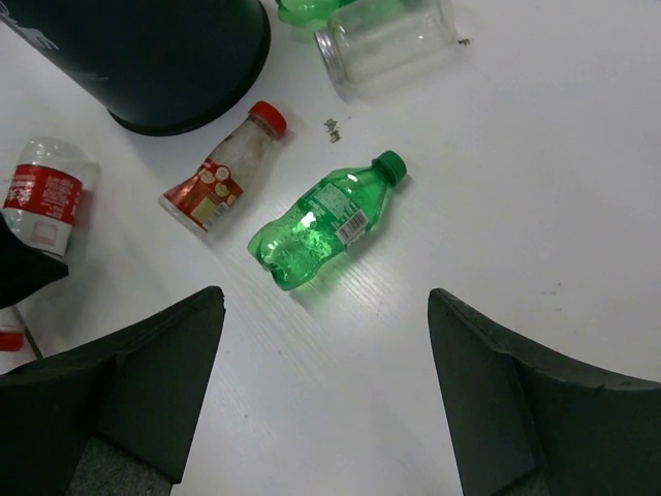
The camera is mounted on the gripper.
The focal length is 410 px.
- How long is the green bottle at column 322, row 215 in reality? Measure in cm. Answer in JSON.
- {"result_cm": 15.5}
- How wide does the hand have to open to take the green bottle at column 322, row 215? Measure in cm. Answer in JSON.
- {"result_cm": 5.9}
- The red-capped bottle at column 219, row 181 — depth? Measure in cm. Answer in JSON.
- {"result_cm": 38.4}
